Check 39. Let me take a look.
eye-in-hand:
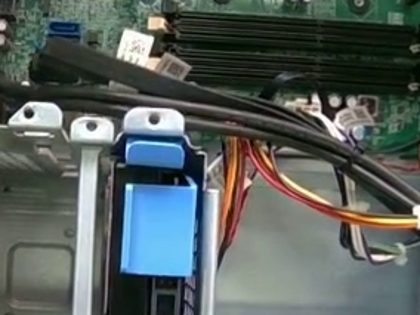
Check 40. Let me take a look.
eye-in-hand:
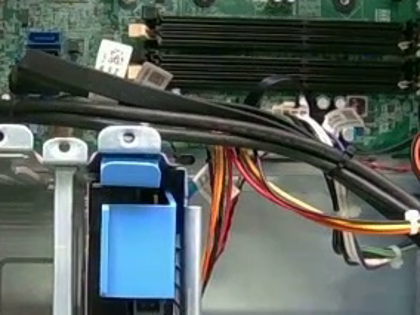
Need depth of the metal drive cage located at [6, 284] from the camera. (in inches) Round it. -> 12
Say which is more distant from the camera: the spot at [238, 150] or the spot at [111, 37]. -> spot at [111, 37]
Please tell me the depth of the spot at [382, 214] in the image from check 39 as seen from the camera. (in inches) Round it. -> 10
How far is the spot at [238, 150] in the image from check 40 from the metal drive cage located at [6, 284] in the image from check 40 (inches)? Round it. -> 6
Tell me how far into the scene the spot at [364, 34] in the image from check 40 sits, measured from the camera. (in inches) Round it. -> 13
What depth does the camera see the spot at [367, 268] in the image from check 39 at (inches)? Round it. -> 14
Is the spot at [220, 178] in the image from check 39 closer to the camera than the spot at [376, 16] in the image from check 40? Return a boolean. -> true
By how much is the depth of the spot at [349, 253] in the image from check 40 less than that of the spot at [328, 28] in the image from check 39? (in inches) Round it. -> 2
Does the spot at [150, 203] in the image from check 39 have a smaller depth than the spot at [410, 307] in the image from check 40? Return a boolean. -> true
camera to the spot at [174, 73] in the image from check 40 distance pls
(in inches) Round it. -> 12
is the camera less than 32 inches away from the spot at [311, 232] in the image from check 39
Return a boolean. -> true
